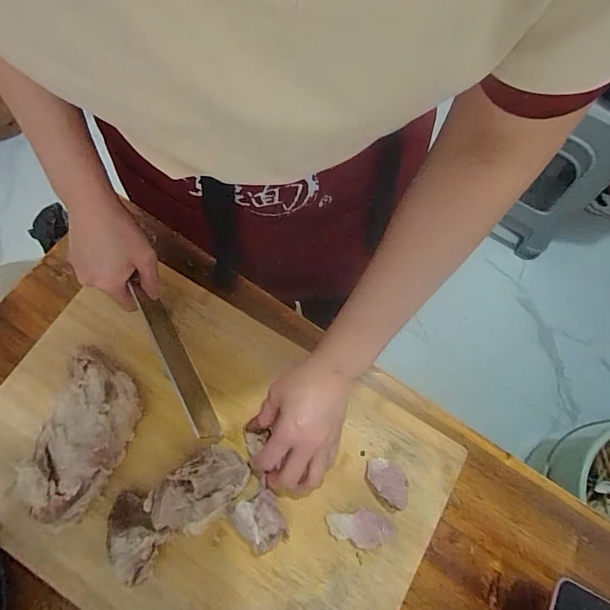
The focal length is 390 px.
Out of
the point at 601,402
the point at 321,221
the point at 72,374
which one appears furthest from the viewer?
the point at 601,402

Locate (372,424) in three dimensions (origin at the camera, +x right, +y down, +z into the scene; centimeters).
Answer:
(7.7, 13.7, 44.8)

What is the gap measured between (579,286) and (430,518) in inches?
57.29

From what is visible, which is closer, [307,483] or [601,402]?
[307,483]

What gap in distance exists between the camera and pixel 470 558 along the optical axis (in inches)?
16.86

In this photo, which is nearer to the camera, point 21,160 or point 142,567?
point 142,567

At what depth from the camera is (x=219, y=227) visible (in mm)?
509

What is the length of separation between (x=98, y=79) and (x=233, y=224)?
0.318 meters

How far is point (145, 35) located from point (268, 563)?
0.461 meters

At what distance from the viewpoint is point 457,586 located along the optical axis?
0.421 m

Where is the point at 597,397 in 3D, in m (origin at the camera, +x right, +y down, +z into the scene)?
(0.888, 0.282, 1.183)

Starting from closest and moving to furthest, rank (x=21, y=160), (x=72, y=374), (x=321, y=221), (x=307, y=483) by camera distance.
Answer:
1. (x=307, y=483)
2. (x=72, y=374)
3. (x=321, y=221)
4. (x=21, y=160)

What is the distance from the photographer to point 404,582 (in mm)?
401

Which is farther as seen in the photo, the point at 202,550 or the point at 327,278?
the point at 327,278

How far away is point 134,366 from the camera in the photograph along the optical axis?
1.537ft

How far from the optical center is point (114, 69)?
18.5 centimetres

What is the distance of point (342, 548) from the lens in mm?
413

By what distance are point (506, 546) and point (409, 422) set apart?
0.541 ft

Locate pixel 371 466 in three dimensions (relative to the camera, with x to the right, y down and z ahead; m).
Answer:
(0.074, 0.179, 0.431)

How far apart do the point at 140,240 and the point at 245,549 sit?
0.340 metres

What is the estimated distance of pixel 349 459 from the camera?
0.436 meters

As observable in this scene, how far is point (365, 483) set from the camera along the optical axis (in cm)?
42.5

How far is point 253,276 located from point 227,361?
117 millimetres
